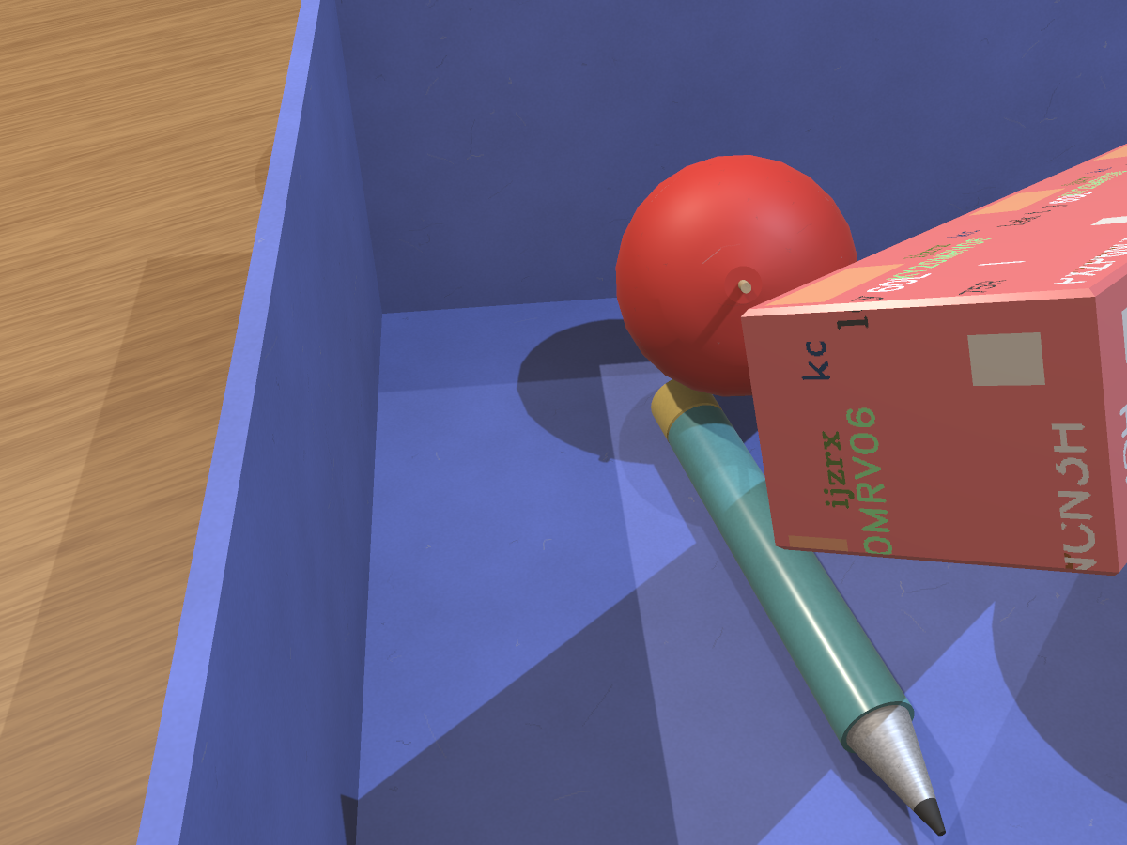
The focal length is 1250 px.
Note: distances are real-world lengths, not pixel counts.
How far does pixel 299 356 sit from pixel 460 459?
12.0cm

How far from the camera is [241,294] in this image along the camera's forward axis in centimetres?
42.6

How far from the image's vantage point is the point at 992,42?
361 mm

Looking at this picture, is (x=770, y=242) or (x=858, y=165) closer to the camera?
(x=770, y=242)

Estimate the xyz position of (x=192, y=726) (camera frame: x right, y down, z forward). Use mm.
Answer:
(-43, 35, 146)

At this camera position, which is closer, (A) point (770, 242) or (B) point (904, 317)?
(B) point (904, 317)

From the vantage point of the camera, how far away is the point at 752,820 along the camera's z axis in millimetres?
264

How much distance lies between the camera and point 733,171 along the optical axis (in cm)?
31.5

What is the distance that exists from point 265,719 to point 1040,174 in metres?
0.309

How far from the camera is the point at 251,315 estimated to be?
8.15 inches

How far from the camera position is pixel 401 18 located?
0.342 meters

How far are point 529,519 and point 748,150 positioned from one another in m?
0.134

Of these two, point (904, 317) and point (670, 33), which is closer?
point (904, 317)

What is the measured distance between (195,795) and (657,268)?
20.0 cm

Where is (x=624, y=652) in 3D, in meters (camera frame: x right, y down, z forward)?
(0.014, 0.055, 0.299)

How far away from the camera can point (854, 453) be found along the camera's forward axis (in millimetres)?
157

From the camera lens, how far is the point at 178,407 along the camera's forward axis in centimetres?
38.1
